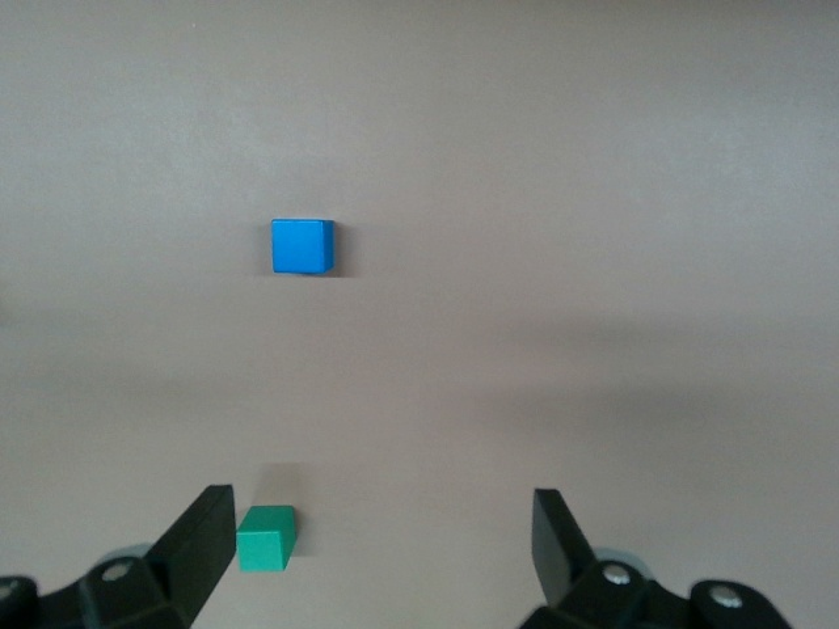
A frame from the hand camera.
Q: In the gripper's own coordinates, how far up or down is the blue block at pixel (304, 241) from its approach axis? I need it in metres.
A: 0.093 metres up
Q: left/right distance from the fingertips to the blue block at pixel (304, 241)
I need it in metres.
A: 0.096 metres left
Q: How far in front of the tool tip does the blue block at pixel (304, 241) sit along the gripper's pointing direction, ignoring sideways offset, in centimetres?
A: 32.4 centimetres
